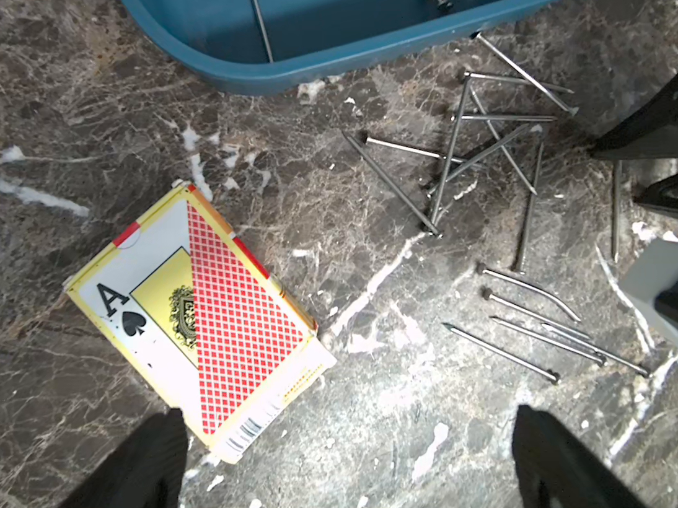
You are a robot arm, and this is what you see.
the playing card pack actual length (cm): 10.3
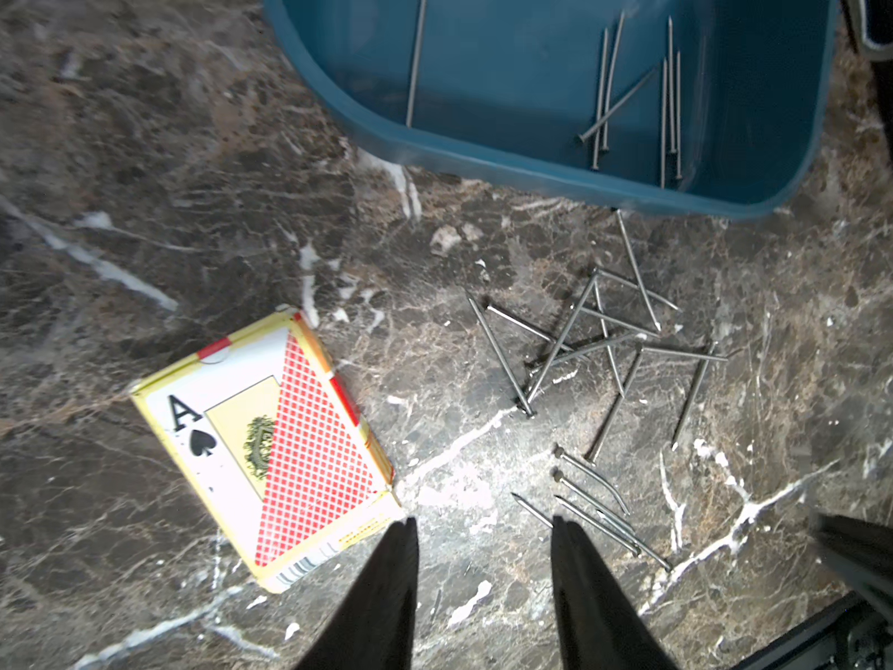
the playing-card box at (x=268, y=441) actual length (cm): 10.2
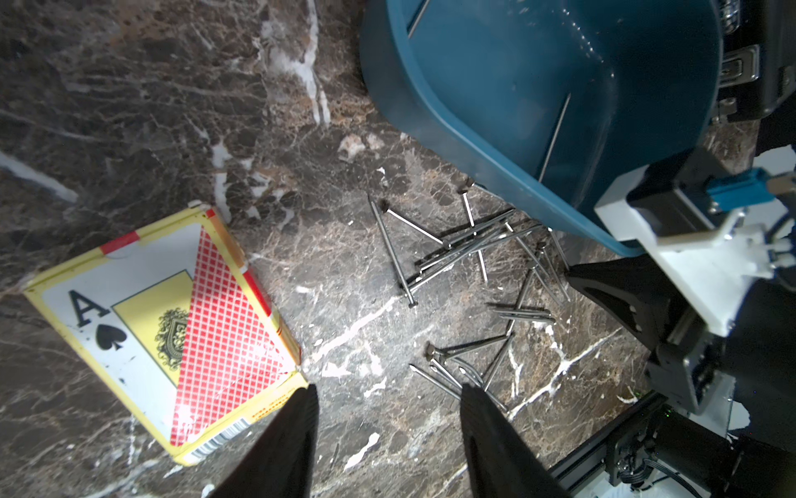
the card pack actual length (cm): 10.2
